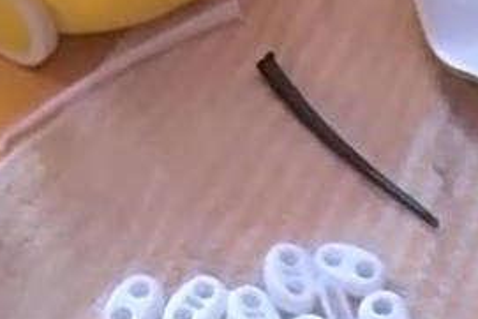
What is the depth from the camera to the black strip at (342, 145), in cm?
39.4
